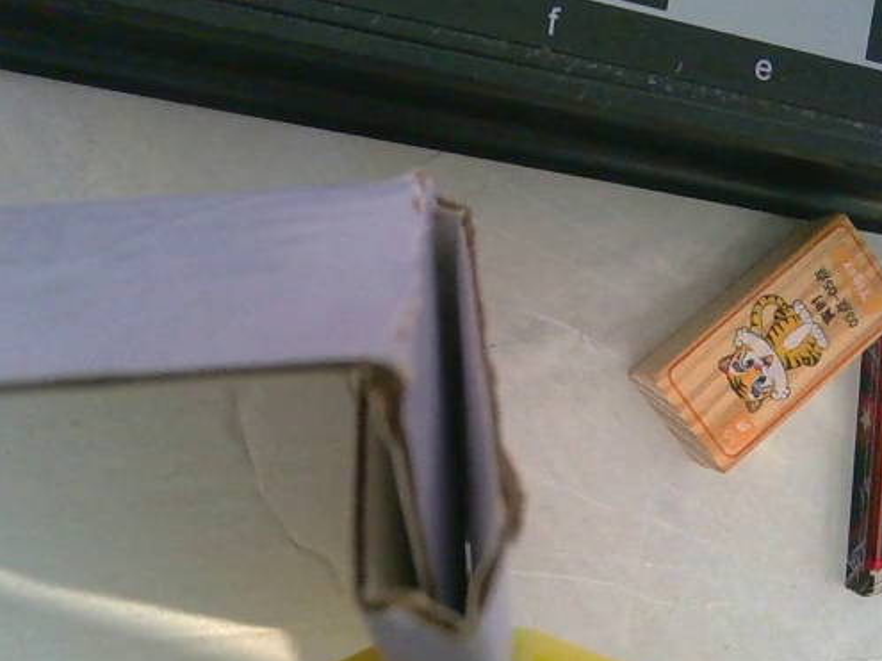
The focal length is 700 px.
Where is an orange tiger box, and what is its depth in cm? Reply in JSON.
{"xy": [742, 366], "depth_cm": 15.7}
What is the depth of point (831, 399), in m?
0.177
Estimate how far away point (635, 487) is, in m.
0.170
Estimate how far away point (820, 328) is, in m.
0.159
